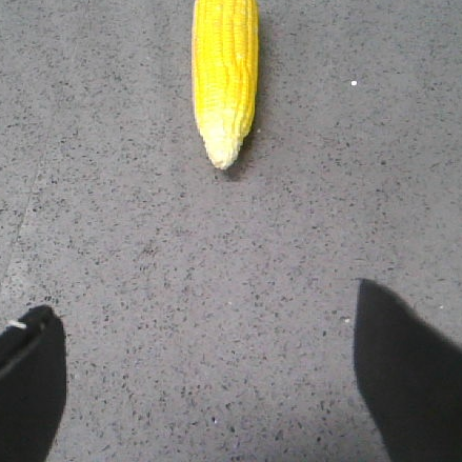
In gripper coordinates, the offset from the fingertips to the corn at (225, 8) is 0.01 metres to the right, 0.07 metres up and 0.31 metres forward.
